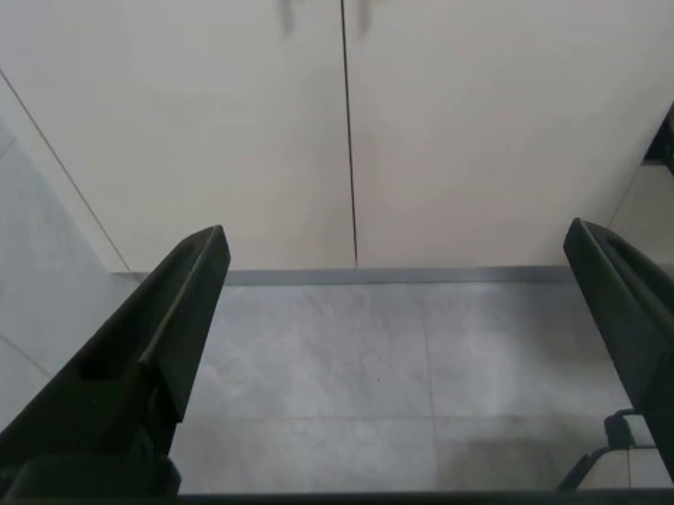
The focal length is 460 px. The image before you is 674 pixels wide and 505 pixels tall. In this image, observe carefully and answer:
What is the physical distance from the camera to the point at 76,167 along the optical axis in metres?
0.695

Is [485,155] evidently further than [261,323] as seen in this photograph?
No

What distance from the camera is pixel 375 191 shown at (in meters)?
0.705

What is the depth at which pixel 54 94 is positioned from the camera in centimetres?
60.3

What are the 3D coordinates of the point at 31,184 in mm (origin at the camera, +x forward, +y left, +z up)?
(688, 446, 100)

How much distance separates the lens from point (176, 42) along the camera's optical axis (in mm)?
543

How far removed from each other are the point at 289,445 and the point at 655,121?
74.4cm

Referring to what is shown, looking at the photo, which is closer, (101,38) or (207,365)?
(101,38)

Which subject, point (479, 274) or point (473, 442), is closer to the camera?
point (473, 442)

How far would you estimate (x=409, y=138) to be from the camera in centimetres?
62.7

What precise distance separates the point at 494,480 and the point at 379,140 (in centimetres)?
56.1

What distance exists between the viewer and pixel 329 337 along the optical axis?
2.967 ft

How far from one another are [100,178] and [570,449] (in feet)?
2.851

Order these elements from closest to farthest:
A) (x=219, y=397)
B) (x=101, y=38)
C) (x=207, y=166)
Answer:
(x=101, y=38) < (x=207, y=166) < (x=219, y=397)

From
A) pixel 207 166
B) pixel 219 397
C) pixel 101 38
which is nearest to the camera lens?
pixel 101 38

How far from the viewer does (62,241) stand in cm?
75.6

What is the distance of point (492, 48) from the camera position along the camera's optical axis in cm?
52.4

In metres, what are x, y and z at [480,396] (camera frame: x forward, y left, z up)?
(0.794, -0.261, -0.259)

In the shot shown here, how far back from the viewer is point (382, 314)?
3.043 ft

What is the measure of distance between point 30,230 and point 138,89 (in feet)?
0.922

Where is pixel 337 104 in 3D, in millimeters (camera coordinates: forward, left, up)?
(594, -3, 194)

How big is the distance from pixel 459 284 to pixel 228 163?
54.7 centimetres

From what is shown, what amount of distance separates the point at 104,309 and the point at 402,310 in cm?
56.9
